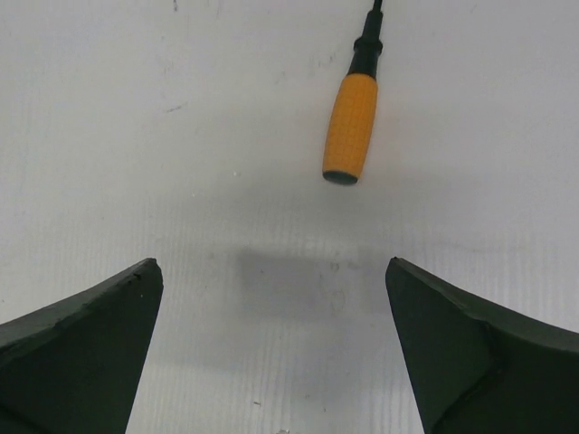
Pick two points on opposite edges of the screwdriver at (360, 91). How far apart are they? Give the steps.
Physical size ≈ 1.9 cm
Opposite edges: (340, 87), (376, 95)
Apparent size = √((376 - 340)² + (95 - 87)²) = 37 px
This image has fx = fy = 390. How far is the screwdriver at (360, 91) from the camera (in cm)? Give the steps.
Distance = focal length × physical size / apparent size = 390 × 1.9 / 37 = 20.0 cm
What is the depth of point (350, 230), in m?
0.21
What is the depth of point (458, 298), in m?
0.10
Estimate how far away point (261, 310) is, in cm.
21.5
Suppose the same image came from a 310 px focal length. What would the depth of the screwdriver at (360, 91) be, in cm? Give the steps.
Distance = focal length × physical size / apparent size = 310 × 1.9 / 37 = 15.9 cm
